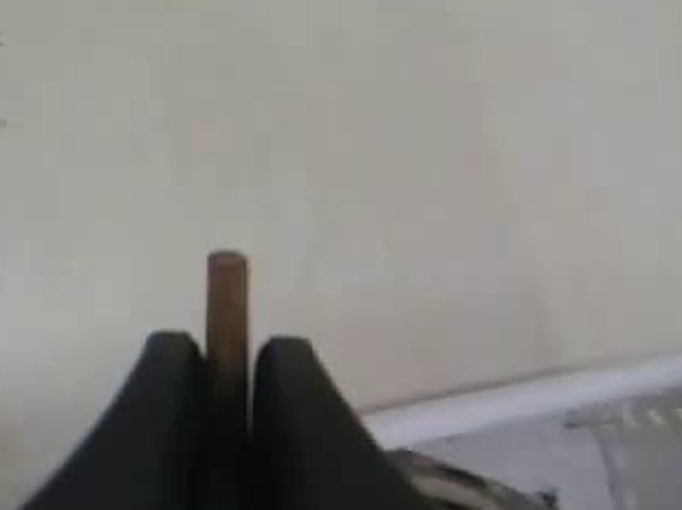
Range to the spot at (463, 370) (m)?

It's 0.261 metres away.

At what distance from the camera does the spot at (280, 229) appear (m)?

The spot at (280, 229) sits about 0.245 metres away.

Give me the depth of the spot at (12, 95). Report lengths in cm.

Around 22.2 centimetres.

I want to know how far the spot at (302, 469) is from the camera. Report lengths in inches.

Estimated at 3.5 inches.

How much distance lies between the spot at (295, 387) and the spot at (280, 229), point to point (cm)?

Around 14.3 centimetres, point to point.

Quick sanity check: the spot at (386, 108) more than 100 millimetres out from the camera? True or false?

true

